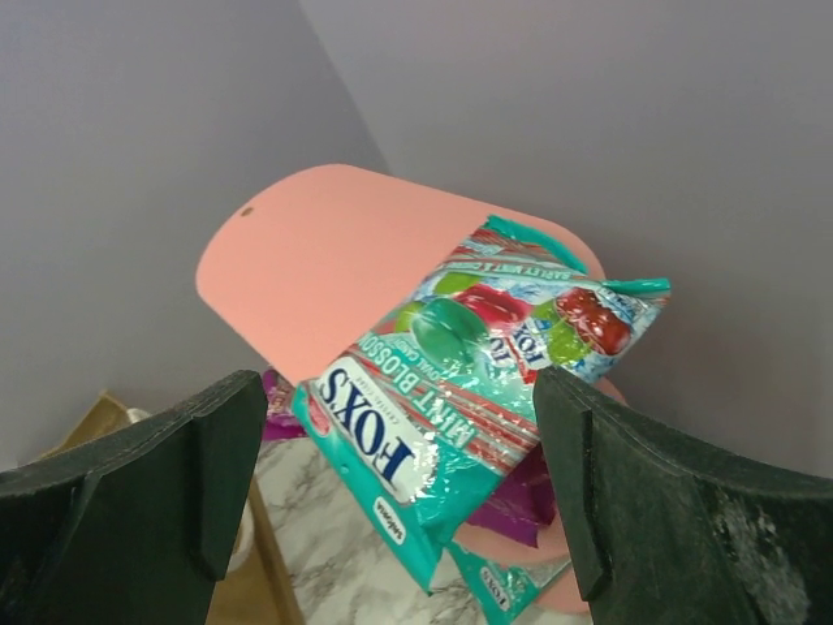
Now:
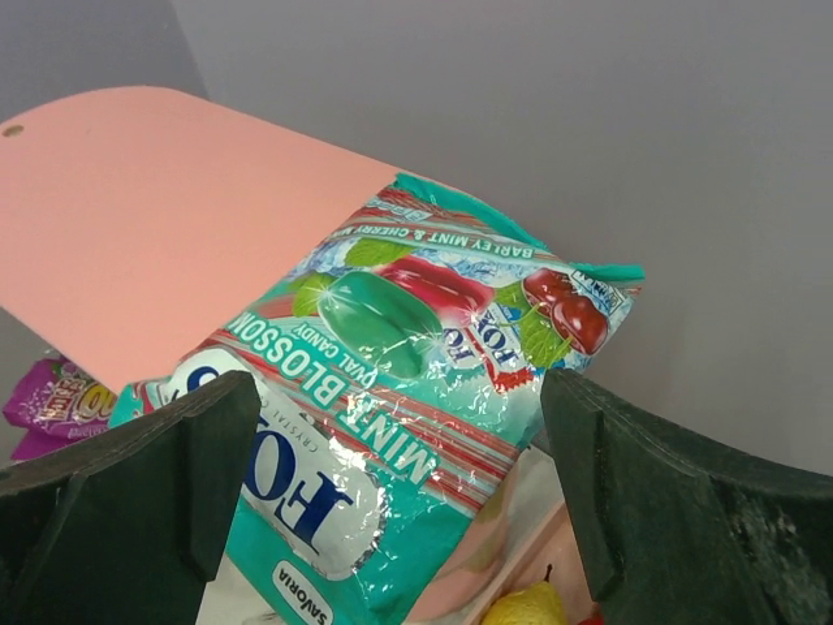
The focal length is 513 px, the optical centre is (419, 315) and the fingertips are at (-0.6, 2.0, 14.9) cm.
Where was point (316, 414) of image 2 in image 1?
[399, 399]
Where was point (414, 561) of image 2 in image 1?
[455, 500]
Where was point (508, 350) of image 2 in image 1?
[537, 353]
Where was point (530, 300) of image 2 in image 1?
[560, 313]
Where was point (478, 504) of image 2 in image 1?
[505, 466]
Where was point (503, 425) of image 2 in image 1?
[527, 408]
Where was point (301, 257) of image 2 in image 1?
[410, 289]
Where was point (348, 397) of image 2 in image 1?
[420, 387]
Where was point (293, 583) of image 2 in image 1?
[385, 511]
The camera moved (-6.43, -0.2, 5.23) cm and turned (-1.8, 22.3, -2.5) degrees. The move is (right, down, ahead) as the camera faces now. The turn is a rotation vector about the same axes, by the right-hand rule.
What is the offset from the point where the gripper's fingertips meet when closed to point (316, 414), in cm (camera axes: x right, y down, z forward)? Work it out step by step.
Same point in image 1: (399, 399)
Lens distortion: small
Without the rotation = (399, 399) rotated by (1.8, -22.3, 2.5) degrees = (182, 384)
Parallax in x = 182 − 316 = -134 px
Pixels from centre = 182 − 419 = -237 px
Depth = (focal length × move right − pixels from centre × move ahead) / parallax = (513 × (-6.43) − (-237) × 5.23) / (-134) = (-3298.59 − (-1239.51)) / (-134) = -2059.08 / (-134) = 15.4 cm
Right of the camera = (x − centre x) × depth / focal length = (316 − 419) × 15.4 / 513 = -3.1 cm
Down from the camera = (y − centre y) × depth / focal length = (414 − 315) × 15.4 / 513 = 3.0 cm
Offset = (right, down, depth) − fingertips = (-3.1, 3.0, 15.4) − (-0.6, 2.0, 14.9) = (-2.5, 1.0, 0.5) cm
Would closing now pinch that exact spot? maybe
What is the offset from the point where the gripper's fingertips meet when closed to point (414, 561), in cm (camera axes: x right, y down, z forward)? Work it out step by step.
Same point in image 1: (455, 500)
Lens distortion: small
Without the rotation = (455, 500) rotated by (1.8, -22.3, 2.5) degrees = (242, 488)
Parallax in x = 242 − 414 = -172 px
Pixels from centre = 242 − 419 = -177 px
Depth = (focal length × move right − pixels from centre × move ahead) / parallax = (513 × (-6.43) − (-177) × 5.23) / (-172) = (-3298.59 − (-925.71)) / (-172) = -2372.88 / (-172) = 13.8 cm
Right of the camera = (x − centre x) × depth / focal length = (414 − 419) × 13.8 / 513 = -0.1 cm
Down from the camera = (y − centre y) × depth / focal length = (561 − 315) × 13.8 / 513 = 6.6 cm
Offset = (right, down, depth) − fingertips = (-0.1, 6.6, 13.8) − (-0.6, 2.0, 14.9) = (0.5, 4.6, -1.1) cm
Would closing now pinch that exact spot? no
